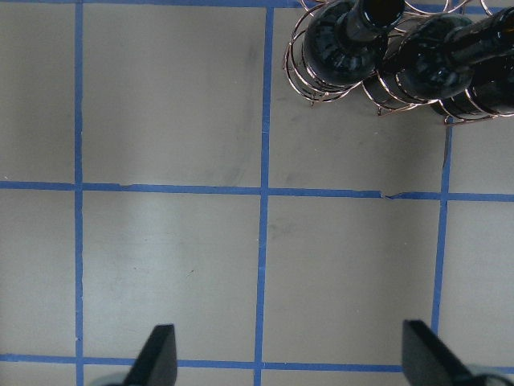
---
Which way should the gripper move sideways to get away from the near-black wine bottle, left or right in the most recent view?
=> left
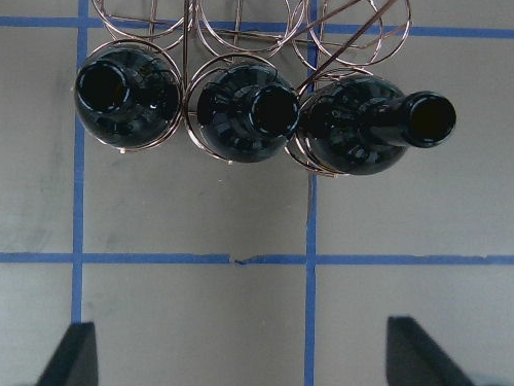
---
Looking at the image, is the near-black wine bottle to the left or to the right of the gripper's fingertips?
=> left
